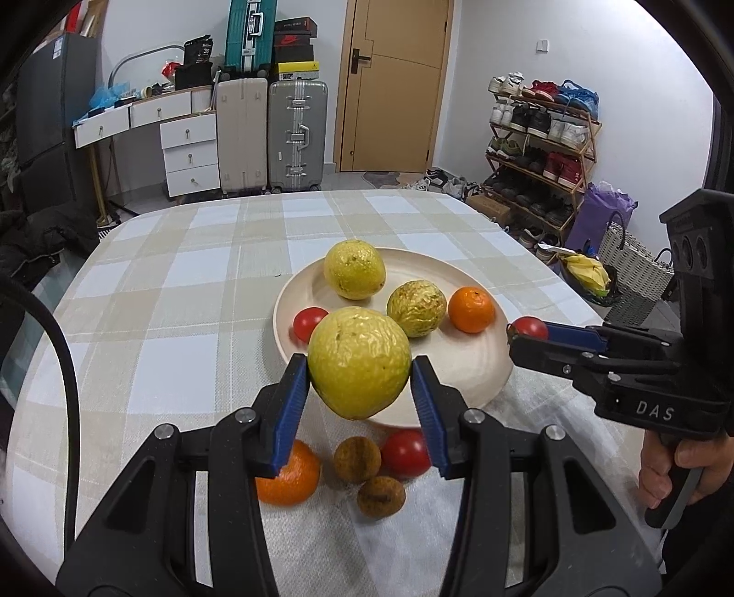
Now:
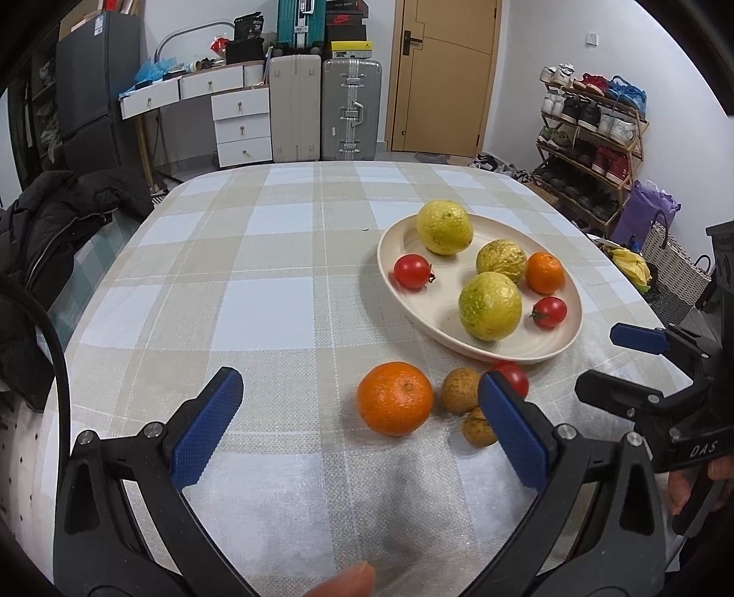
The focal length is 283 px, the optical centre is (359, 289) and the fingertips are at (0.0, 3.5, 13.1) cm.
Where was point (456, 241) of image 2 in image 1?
[363, 286]
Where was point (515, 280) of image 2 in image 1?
[430, 326]
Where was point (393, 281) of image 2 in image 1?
[293, 337]
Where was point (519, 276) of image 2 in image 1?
[435, 321]
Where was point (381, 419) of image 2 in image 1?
[261, 494]
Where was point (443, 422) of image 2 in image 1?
[339, 491]
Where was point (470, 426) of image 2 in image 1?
[366, 498]
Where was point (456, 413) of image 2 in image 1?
[351, 482]
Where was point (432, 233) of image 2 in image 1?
[337, 280]
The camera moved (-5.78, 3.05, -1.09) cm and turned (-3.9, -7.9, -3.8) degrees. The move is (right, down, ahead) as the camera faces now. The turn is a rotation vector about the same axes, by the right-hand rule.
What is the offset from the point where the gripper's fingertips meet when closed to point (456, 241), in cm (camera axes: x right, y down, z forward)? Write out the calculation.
In image 1: (363, 286)
Lens distortion: too large to triangulate
Depth by eye ≈ 28.4 cm
Right of the camera ≈ 10.2 cm
Down from the camera ≈ -5.1 cm
Offset = (right, down, depth) - fingertips = (10.2, -5.1, 28.4) - (0.0, 3.5, 13.1) = (10.2, -8.6, 15.3) cm
Between the fingers? no
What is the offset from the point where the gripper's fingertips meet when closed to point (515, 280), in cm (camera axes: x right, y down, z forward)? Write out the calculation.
In image 1: (430, 326)
Lens distortion: too large to triangulate
Depth by eye ≈ 24.7 cm
Right of the camera ≈ 15.3 cm
Down from the camera ≈ -0.9 cm
Offset = (right, down, depth) - fingertips = (15.3, -0.9, 24.7) - (0.0, 3.5, 13.1) = (15.3, -4.4, 11.6) cm
Between the fingers? no
